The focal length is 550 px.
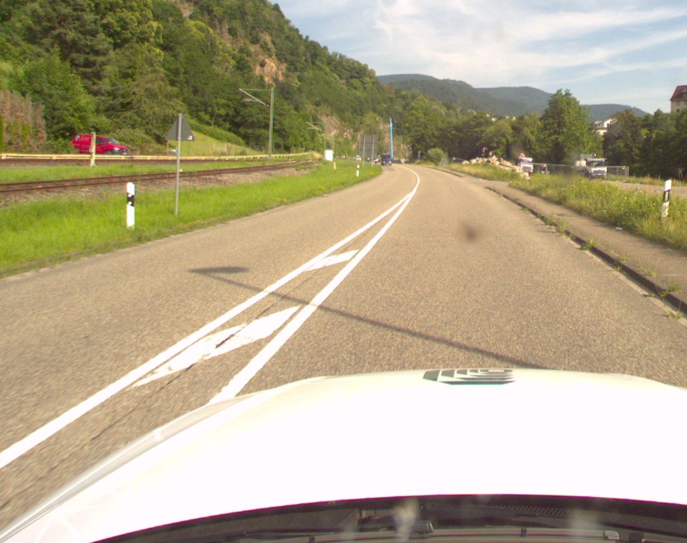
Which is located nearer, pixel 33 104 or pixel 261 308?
pixel 261 308

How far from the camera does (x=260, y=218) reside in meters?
16.6

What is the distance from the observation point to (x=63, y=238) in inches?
438

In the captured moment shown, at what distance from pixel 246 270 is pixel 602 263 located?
5.33 metres

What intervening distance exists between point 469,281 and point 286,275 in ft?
8.68

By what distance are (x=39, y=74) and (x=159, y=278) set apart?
141 ft

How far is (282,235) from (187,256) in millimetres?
2652

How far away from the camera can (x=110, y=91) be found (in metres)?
73.1

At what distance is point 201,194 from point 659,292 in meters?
18.3

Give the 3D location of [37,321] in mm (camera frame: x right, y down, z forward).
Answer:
(-2920, 409, 6451)

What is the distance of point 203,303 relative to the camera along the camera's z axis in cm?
692

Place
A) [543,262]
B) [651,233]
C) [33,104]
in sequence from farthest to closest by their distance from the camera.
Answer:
1. [33,104]
2. [651,233]
3. [543,262]

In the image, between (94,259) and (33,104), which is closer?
(94,259)

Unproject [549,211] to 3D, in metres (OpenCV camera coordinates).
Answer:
(6.19, -1.66, 15.53)

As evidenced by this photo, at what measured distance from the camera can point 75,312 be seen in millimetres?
6778

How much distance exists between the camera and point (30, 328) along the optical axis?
20.2 ft

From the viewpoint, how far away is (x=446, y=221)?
14.3 meters

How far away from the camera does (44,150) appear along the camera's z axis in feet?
140

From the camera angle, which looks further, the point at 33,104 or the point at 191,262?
the point at 33,104

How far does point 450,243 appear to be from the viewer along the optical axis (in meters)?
10.5

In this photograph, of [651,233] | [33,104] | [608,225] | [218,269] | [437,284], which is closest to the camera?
[437,284]

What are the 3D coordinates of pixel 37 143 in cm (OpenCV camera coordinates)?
(-2014, -894, 4161)

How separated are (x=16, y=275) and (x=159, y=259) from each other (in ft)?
6.40
